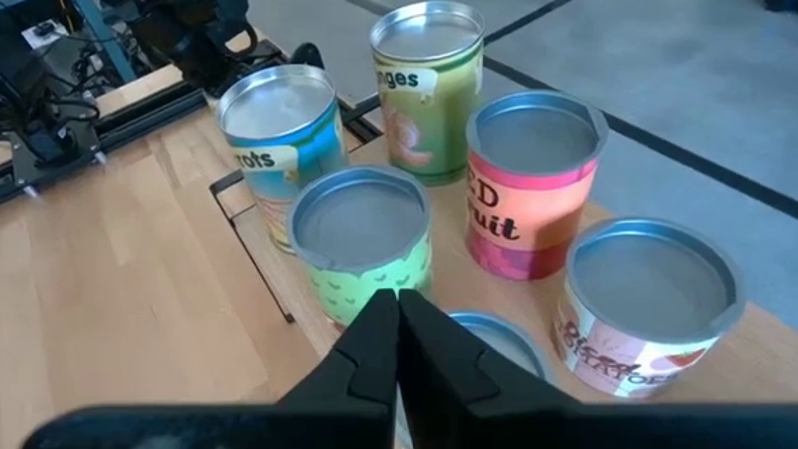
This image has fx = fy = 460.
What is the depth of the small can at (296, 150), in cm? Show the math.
Real size ≈ 6.1 cm
Endpoints: (243, 175), (342, 129)
Size in pixels = √((342 − 243)² + (175 − 129)²) = 109 px
Depth = focal length × real size / size in pixels = 460 × 6.1 / 109 = 25.7 cm
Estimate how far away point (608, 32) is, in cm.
214.6
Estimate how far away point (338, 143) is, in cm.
25.6
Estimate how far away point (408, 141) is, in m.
0.301
